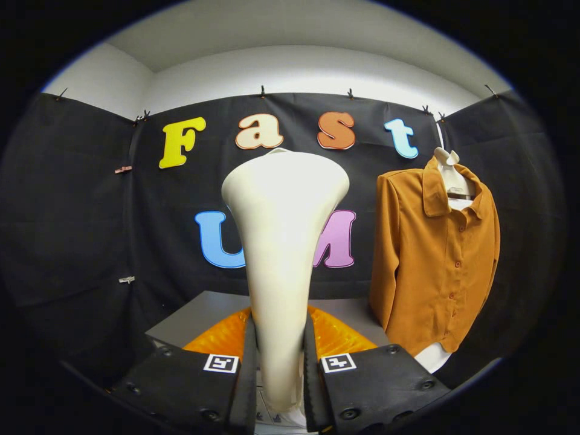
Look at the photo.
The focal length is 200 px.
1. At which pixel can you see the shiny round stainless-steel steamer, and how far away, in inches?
This photo doesn't show any shiny round stainless-steel steamer.
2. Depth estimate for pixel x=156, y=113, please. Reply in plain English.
Along the camera's viewing axis, pixel x=156, y=113 is 34.8 in out.
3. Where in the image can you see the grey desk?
x=191, y=314
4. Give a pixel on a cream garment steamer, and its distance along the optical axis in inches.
x=283, y=241, 4.3 in
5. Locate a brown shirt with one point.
x=437, y=253
